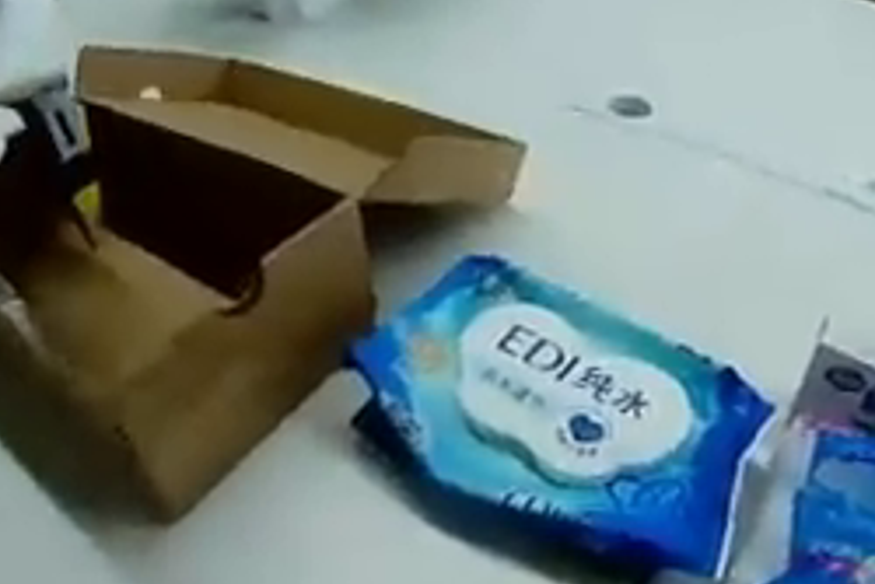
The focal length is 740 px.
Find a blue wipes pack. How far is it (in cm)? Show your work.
Pixel: (523, 396)
Endpoints: (377, 329), (732, 496)
Size in pixels = sqrt((732 - 377)**2 + (496 - 329)**2) = 392 px
True size ~ 17.2 cm
Depth = focal length * true size / size in pixels = 740 * 17.2 / 392 = 32.5 cm
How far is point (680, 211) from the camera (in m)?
0.490
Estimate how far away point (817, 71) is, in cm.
68.2
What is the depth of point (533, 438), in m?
0.309
